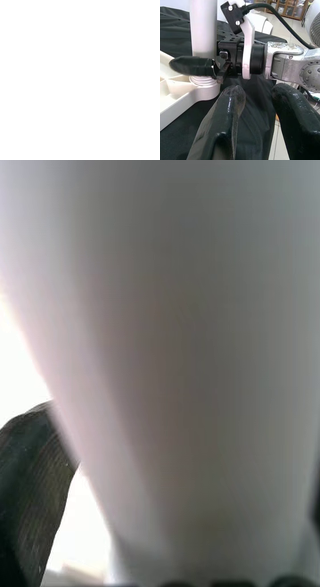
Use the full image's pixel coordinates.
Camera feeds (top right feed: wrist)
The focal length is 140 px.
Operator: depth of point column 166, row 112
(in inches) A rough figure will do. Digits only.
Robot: 7
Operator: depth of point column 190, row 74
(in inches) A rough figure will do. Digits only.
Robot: 8
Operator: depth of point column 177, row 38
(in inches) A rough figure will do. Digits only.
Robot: 16
